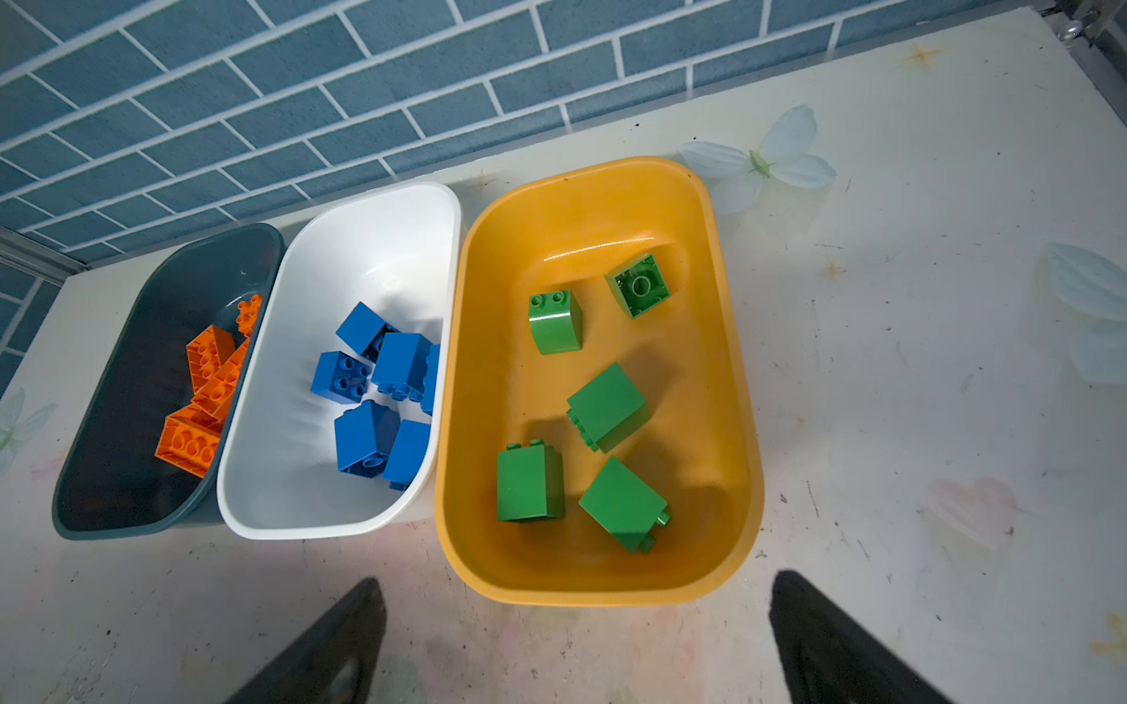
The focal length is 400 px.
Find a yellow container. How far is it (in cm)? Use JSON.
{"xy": [569, 226], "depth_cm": 30.8}
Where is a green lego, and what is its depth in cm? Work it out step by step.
Location: (620, 500)
Endpoints: (607, 530), (647, 484)
Apparent size = √((647 - 607)² + (530 - 484)²) = 61 px
Real size ≈ 3.2 cm
Distance from the camera = focal length × real size / apparent size = 400 × 3.2 / 61 = 21.0 cm
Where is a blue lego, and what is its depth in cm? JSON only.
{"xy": [361, 331], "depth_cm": 31.9}
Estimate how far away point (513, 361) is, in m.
0.305
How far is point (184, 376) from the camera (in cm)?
38.8
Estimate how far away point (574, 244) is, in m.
0.321
